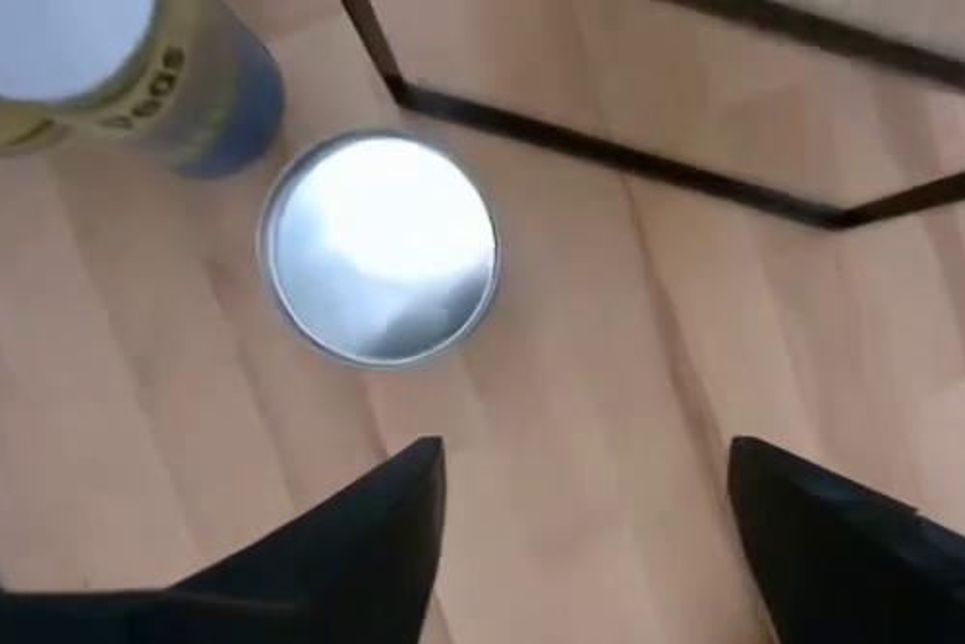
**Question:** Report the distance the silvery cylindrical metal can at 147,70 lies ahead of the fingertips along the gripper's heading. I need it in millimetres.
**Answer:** 96 mm.

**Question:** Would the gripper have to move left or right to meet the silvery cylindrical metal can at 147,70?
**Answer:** Left.

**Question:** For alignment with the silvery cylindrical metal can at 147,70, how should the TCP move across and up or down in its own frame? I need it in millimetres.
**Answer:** 120 mm left / 68 mm up.

